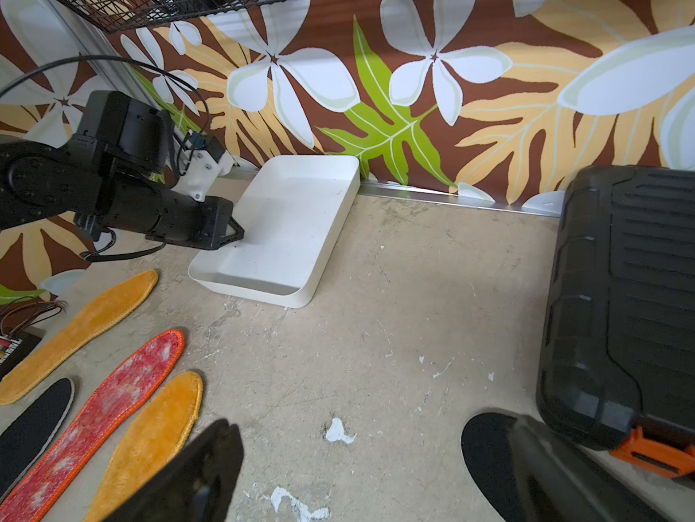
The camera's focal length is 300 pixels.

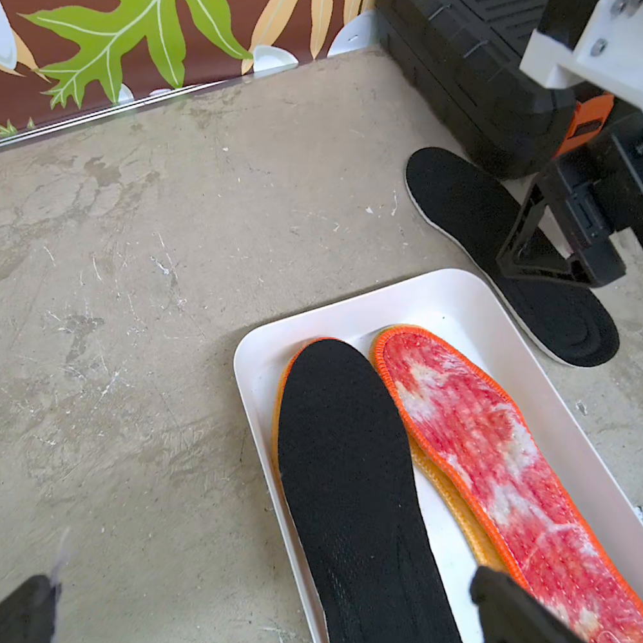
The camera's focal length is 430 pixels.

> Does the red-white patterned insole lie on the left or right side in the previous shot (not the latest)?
left
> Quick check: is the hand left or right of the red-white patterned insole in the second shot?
left
